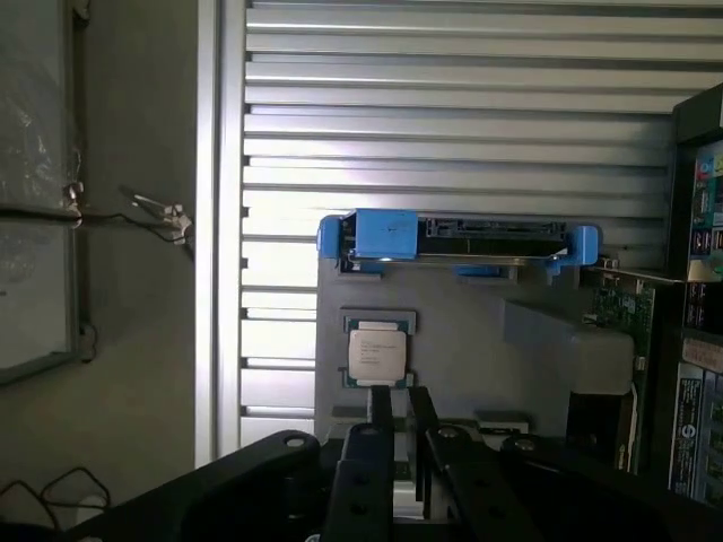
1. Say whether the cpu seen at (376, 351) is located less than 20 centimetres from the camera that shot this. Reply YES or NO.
NO
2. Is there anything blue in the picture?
Yes, there are some blue parts in the picture.
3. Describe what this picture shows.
A black gripper reaches over a grey tray holding computer parts on a slatted metal surface, with more electronics along the right side.
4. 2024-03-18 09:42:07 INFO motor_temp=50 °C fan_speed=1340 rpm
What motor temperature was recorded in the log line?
The recorded motor temperature was 50 °C.
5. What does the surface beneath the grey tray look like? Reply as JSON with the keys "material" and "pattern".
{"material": "metal", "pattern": "parallel slats"}
